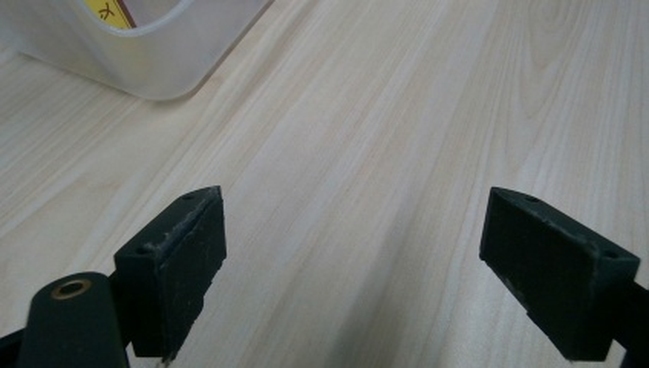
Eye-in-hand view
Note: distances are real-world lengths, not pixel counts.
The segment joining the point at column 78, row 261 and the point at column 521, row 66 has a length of 26 centimeters.
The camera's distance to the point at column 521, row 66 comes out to 20 centimeters.
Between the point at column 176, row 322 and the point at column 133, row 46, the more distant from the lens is the point at column 133, row 46.
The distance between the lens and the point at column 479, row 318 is 13 centimeters.
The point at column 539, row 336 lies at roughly 13 centimeters from the camera.
